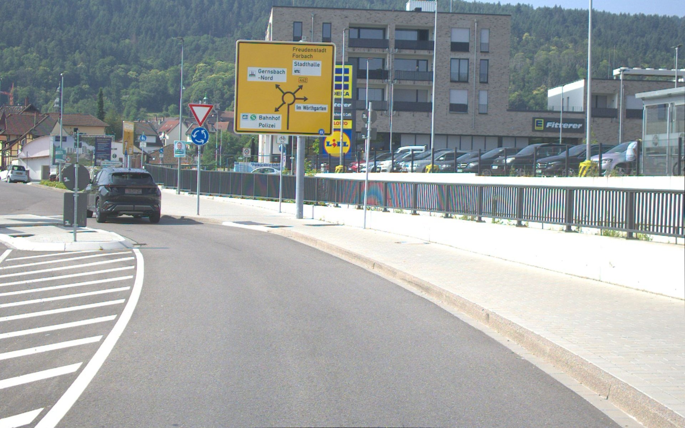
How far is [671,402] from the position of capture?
8125mm

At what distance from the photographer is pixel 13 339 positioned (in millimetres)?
11989

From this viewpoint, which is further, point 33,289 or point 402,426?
point 33,289

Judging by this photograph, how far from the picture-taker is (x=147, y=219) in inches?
1463

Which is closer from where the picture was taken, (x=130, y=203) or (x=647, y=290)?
(x=647, y=290)

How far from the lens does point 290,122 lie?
38378 mm

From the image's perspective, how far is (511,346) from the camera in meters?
11.9

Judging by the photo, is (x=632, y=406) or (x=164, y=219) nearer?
(x=632, y=406)

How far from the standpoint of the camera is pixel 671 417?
300 inches

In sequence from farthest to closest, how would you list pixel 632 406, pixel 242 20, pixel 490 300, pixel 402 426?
1. pixel 242 20
2. pixel 490 300
3. pixel 632 406
4. pixel 402 426

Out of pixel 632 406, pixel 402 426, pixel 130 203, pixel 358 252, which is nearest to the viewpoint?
pixel 402 426

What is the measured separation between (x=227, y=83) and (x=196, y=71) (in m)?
1.09

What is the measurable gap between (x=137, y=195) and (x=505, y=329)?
24.2 meters

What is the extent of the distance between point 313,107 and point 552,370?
2844 cm

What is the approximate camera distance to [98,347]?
11418 millimetres

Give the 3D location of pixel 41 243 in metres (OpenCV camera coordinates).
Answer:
(-6.45, 0.72, 26.36)

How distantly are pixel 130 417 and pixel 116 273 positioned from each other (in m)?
12.4

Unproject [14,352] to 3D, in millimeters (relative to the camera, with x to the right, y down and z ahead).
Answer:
(-2928, 1272, 10984)

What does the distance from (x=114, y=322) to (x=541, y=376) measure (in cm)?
535

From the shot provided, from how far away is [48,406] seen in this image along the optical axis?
27.6 feet

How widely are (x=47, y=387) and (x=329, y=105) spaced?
2968 cm

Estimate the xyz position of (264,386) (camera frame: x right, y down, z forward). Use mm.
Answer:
(-583, 1347, 9373)

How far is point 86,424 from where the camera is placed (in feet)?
25.7
